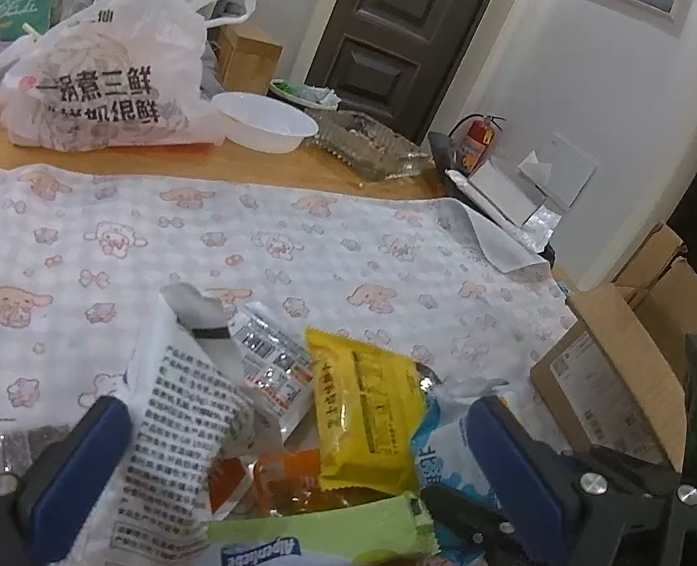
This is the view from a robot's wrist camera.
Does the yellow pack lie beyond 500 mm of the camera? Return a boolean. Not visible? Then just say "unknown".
false
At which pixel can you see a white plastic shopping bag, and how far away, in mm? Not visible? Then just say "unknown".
(111, 89), 269 mm
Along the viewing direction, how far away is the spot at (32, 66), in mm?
226
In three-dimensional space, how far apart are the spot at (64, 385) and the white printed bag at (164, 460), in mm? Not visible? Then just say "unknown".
105
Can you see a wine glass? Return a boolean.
false
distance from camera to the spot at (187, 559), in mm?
101
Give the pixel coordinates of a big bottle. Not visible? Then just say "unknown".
unknown
